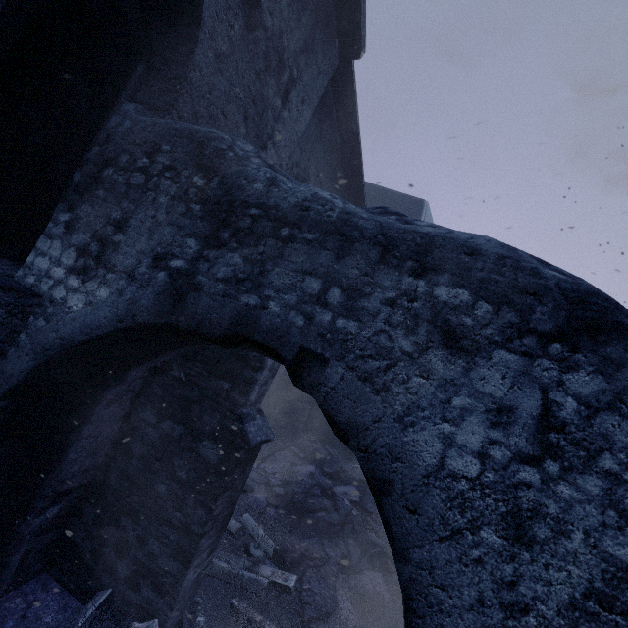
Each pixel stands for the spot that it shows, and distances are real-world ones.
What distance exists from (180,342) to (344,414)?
1.46 metres

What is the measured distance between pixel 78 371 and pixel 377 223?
233 centimetres

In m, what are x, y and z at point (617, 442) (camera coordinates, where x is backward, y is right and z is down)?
(-1.15, 1.11, 0.47)

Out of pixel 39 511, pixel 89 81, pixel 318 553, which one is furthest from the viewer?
pixel 318 553

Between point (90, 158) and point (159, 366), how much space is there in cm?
203

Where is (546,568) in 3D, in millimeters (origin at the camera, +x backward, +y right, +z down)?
(-1108, 819, 899)

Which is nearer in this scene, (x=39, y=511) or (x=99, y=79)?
(x=99, y=79)

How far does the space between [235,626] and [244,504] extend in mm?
2148

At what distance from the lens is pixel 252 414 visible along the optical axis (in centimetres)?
337

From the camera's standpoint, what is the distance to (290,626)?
354cm

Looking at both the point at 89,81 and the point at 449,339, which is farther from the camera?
the point at 89,81

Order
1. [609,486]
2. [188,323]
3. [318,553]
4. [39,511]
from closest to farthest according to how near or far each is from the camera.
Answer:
1. [609,486]
2. [188,323]
3. [39,511]
4. [318,553]

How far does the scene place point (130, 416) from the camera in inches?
131

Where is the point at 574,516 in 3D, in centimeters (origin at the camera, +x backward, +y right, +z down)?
(-113, 94, 73)

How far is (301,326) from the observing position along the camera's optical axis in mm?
1587

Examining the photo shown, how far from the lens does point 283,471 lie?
745 cm

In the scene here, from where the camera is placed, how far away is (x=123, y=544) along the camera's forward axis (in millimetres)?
3080

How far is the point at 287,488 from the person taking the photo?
5992 millimetres

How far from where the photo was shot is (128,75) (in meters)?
2.41

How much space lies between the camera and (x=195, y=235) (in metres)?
1.95

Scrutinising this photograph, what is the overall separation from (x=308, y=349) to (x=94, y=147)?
2337 mm

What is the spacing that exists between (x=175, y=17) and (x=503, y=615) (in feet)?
13.4

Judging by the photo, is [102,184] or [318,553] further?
[318,553]
